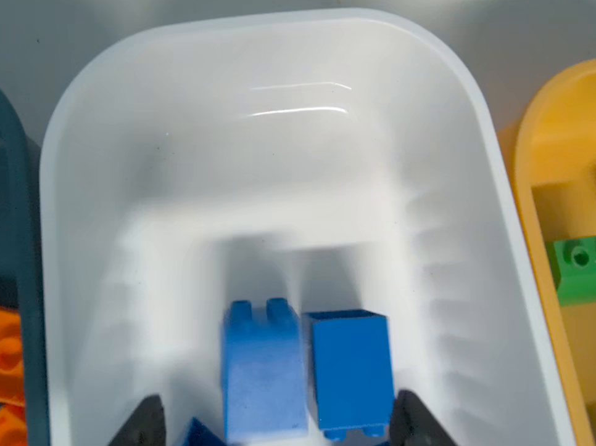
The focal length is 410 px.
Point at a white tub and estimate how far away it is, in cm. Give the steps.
Location: (58, 164)
Edge pixels: (43, 279), (528, 254)
Size in pixels = sqrt((528 - 43)**2 + (279 - 254)**2) = 486 px
Physical size ~ 16.1 cm
Depth = focal length * physical size / size in pixels = 410 * 16.1 / 486 = 13.6 cm
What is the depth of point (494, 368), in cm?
16.0
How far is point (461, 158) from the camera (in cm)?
16.4
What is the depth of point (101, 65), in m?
0.144
